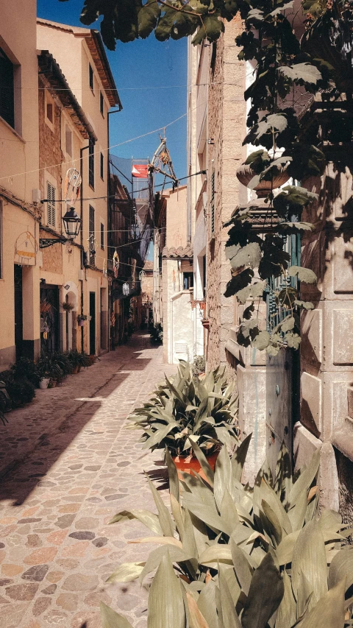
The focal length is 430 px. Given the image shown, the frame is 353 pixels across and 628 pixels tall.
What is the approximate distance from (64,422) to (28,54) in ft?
29.7

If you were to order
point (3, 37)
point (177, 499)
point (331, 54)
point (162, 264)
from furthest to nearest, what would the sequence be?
point (162, 264) > point (3, 37) > point (177, 499) > point (331, 54)

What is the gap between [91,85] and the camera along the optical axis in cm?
1820

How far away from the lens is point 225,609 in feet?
5.38

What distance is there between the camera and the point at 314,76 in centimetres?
208

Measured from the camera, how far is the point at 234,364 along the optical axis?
6.29 m

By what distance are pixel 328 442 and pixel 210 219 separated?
249 inches

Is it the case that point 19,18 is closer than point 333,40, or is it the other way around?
point 333,40

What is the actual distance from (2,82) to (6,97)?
1.06 ft

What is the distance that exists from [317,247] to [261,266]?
45 cm

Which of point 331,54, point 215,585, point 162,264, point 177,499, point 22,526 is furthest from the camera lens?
point 162,264

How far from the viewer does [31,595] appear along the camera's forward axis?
306 centimetres

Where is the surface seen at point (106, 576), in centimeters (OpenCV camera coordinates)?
(-54, 201, 328)

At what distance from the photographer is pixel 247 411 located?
4.93 metres

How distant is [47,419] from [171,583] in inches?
270

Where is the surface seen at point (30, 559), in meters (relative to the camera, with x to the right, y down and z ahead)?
(-1.20, 2.02, 3.51)

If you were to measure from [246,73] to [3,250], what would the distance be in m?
6.12

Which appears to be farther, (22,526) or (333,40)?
(22,526)

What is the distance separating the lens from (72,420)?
8.05m

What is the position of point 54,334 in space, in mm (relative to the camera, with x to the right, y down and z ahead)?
(-3981, 674, 13977)

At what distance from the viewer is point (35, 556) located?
355 centimetres

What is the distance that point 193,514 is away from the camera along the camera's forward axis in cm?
254
